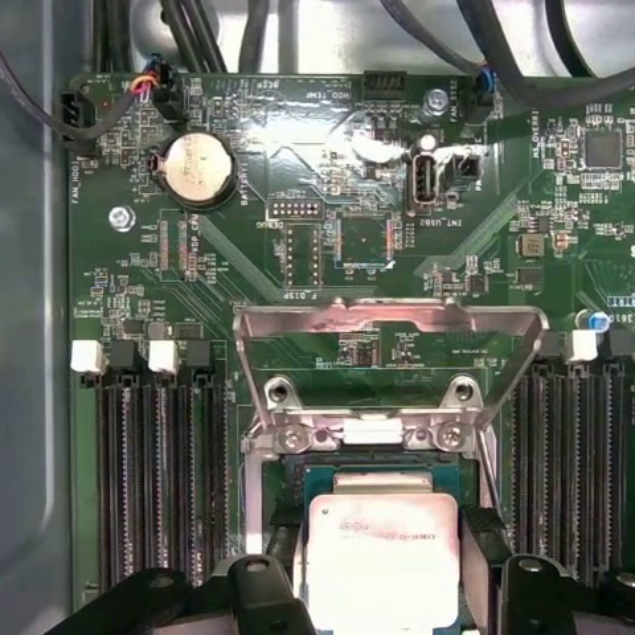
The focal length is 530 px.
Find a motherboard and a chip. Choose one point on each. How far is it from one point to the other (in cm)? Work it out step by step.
Motherboard: pixel (601, 232), depth ≈ 16.3 cm
Chip: pixel (605, 146), depth ≈ 16.3 cm
Gap across the image ≈ 2.7 cm
Depth gap = 16.3 - 16.3 = 0.0 cm
Straight-line distance = √(gap across the image² + depth gap²) = √(2.7² + 0.0²) = 2.7 cm
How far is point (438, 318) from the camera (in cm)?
16.2
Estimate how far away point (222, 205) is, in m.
0.16
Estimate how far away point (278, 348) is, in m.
0.16
